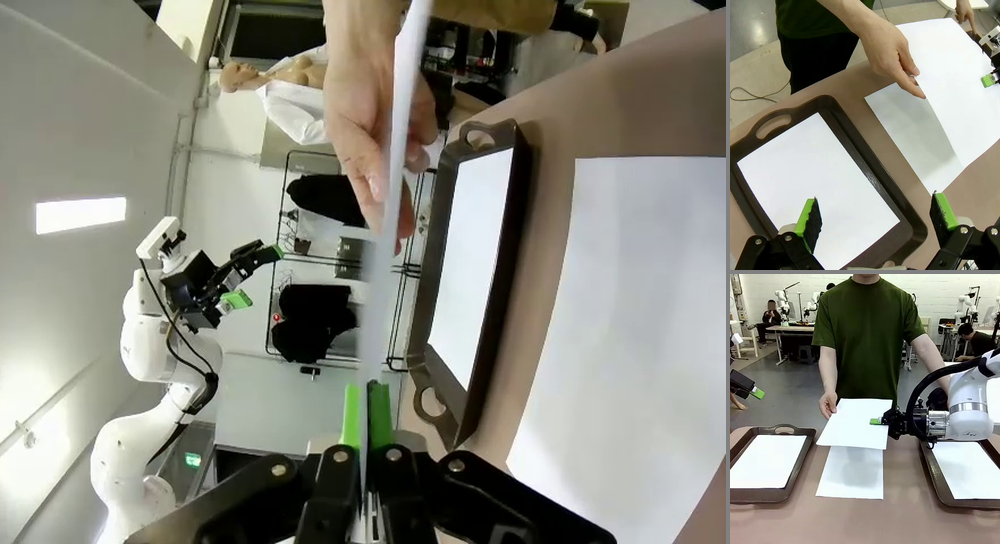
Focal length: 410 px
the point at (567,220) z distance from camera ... 0.322 m.
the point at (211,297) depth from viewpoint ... 0.503 m.
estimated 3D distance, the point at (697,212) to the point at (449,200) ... 0.479 m.
